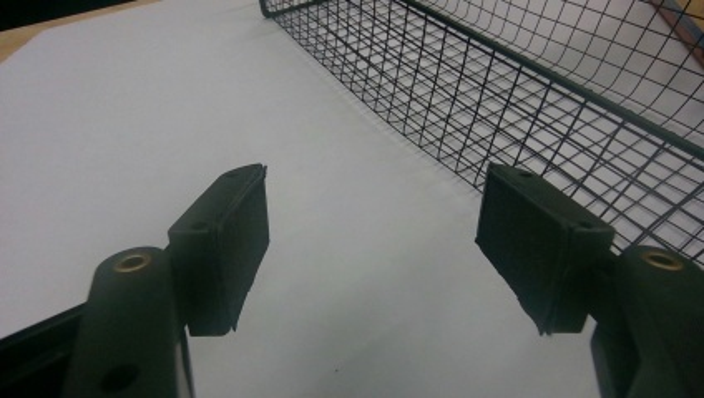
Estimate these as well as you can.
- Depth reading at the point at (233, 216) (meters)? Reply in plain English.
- Depth: 0.081 m.
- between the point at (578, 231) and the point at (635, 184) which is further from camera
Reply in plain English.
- The point at (635, 184) is farther.
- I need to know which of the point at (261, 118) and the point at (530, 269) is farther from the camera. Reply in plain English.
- the point at (261, 118)
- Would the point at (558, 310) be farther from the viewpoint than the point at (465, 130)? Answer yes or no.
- No
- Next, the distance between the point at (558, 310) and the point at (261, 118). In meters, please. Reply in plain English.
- Roughly 0.202 m in a straight line.
